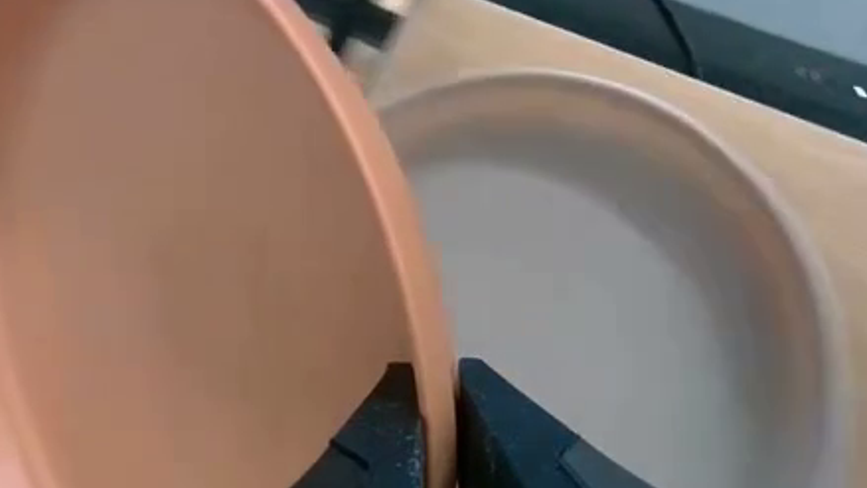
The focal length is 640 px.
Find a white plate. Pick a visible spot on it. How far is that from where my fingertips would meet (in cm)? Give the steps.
Where the fingertips would meet: pixel (436, 390), depth ≈ 10.9 cm
White plate: pixel (636, 289), depth ≈ 19.5 cm
Forward = object depth − fingertip depth = 19.5 − 10.9 = 8.6 cm
Right of the fingertips ≈ 7.0 cm
Down from the fingertips ≈ -1.6 cm
Straight-line distance = √(forward² + right² + down²) = √(8.6² + 7.0² + (-1.6)²) = 11.2 cm
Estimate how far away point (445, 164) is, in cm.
22.3
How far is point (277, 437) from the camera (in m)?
0.141
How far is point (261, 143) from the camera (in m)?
0.126
